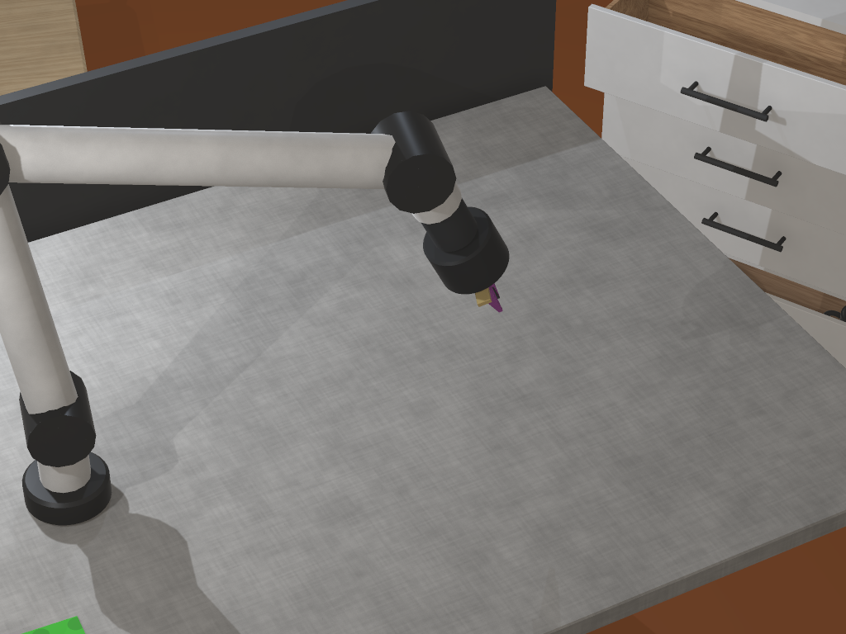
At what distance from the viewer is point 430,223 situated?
7.672 feet

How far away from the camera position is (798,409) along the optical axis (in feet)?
8.605

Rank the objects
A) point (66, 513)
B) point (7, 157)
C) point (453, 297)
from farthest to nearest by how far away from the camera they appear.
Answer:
point (453, 297), point (66, 513), point (7, 157)

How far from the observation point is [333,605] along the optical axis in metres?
2.374

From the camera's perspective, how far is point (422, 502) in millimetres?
2500

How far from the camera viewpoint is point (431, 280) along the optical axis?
2820 mm

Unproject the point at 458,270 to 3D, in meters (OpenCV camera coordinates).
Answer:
(0.038, -0.051, 2.379)

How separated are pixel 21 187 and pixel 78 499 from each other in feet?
1.794

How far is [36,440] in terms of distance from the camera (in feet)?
7.834

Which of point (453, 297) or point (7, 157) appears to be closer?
point (7, 157)

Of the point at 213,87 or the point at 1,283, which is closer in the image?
the point at 1,283

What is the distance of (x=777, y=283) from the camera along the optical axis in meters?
3.973

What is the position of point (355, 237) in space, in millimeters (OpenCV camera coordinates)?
(-90, -106, 2892)

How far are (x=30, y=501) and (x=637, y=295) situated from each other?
82.7 cm

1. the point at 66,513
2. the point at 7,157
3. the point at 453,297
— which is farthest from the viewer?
the point at 453,297

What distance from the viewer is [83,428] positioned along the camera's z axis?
2395mm

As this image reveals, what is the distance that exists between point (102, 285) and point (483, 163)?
1.869 ft

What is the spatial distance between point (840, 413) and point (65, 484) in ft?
3.030

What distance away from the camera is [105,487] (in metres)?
2.475

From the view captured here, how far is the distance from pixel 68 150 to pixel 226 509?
0.511m

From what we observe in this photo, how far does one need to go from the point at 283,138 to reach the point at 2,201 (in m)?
0.293

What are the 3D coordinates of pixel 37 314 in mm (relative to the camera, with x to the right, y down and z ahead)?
(-408, -3, 2304)
